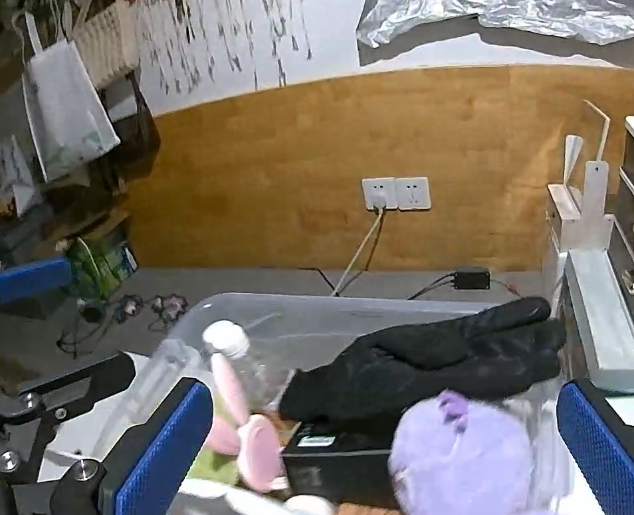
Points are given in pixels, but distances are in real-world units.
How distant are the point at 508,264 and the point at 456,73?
0.514 meters

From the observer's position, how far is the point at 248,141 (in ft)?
3.570

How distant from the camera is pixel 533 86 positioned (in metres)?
0.750

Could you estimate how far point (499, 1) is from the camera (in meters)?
0.699

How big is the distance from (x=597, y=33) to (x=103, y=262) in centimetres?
164.0

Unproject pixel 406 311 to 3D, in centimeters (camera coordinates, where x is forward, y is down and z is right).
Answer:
(38.5, 5.2, 8.5)

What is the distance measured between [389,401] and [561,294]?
629 mm

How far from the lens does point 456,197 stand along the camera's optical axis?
96.3 cm

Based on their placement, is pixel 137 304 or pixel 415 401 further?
pixel 137 304

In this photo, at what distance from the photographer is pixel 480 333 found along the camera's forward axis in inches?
12.22

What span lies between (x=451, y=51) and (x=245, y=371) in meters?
0.784

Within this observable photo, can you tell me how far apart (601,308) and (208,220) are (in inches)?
44.04

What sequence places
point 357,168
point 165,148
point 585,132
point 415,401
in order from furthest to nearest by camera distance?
point 165,148
point 357,168
point 585,132
point 415,401

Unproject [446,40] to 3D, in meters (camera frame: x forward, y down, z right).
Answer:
(0.779, -0.482, 0.267)

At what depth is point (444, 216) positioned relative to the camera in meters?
1.000

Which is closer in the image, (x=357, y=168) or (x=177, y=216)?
(x=357, y=168)

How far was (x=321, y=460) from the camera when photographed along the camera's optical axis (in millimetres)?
307

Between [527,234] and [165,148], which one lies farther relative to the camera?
[165,148]

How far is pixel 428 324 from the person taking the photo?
0.345 metres

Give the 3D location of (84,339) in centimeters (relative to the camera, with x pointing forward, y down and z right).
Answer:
(121.5, 26.7, -80.2)

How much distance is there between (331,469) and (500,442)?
14.6 centimetres

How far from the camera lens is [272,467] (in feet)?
1.123

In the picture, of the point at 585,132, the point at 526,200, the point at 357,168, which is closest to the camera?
the point at 585,132
